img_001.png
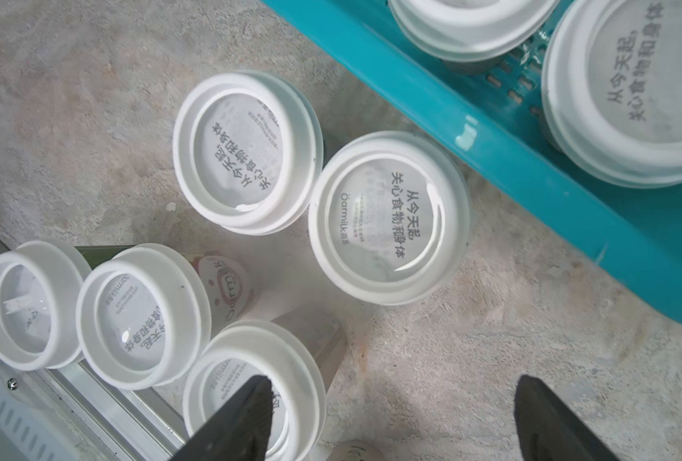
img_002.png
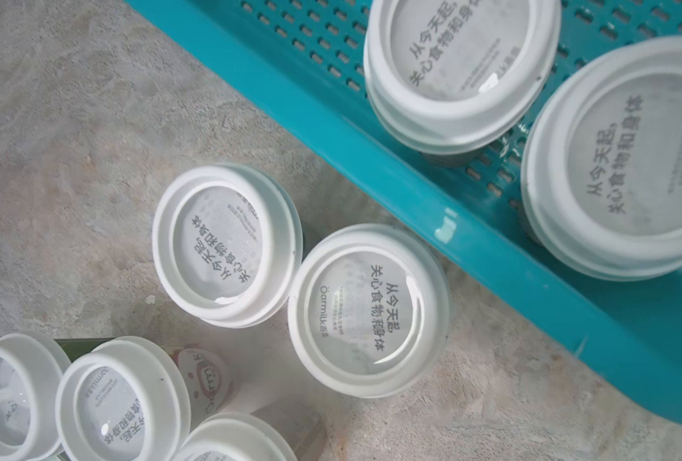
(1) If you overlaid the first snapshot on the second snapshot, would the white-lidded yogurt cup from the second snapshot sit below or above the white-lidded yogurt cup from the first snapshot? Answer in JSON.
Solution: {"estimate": "below"}
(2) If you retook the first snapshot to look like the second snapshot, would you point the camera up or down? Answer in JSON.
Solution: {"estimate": "up"}
